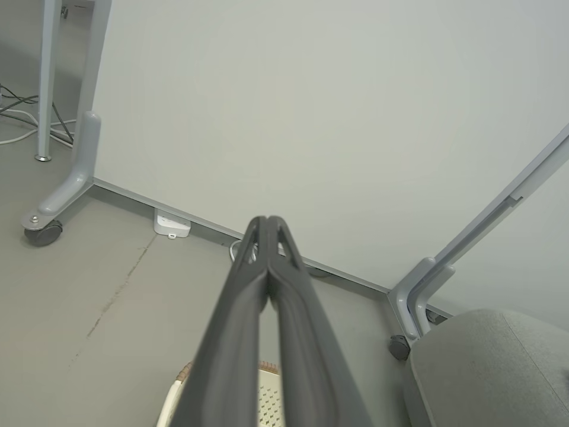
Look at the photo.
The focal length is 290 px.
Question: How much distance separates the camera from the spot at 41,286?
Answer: 528mm

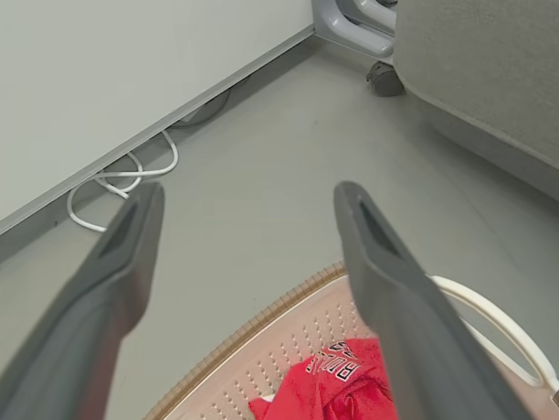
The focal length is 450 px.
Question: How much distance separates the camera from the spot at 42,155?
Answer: 574mm

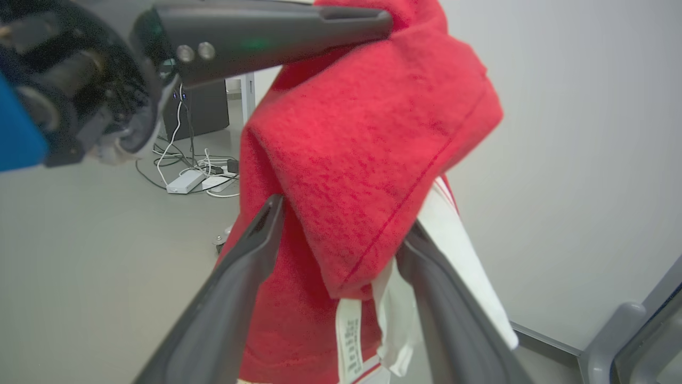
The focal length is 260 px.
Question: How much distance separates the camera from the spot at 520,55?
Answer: 426mm

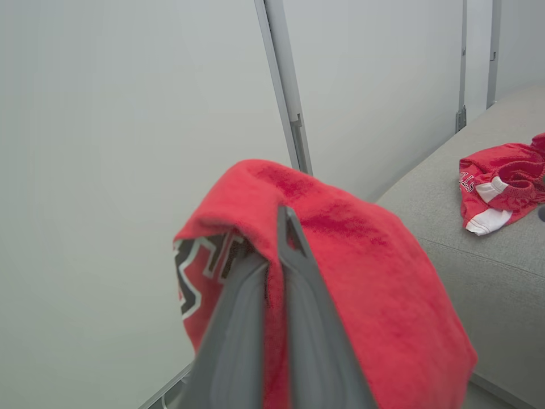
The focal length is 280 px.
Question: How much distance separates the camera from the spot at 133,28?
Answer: 438mm

